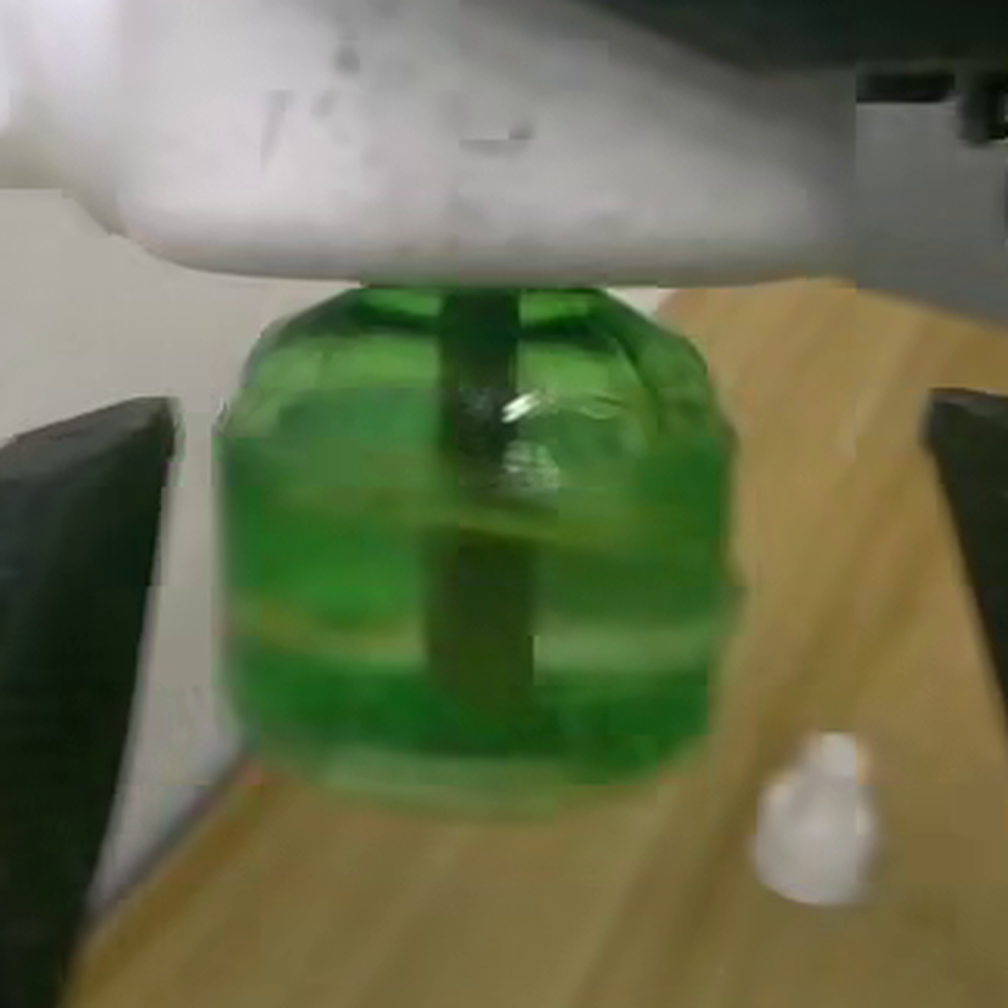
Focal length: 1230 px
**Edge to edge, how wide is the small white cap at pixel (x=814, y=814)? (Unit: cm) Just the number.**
3.0

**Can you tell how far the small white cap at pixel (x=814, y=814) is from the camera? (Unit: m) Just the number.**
0.312

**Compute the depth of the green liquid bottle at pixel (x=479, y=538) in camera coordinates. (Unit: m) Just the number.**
0.082

